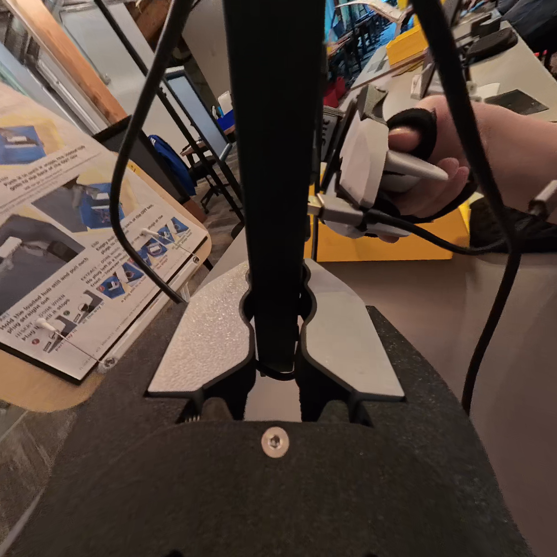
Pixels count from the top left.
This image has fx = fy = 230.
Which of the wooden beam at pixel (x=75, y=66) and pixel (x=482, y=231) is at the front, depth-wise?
pixel (x=482, y=231)
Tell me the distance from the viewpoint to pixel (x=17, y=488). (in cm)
138.2 centimetres
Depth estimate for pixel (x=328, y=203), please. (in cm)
11.0 centimetres
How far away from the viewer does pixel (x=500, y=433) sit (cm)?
21.1 centimetres
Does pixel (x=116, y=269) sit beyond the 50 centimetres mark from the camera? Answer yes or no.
no
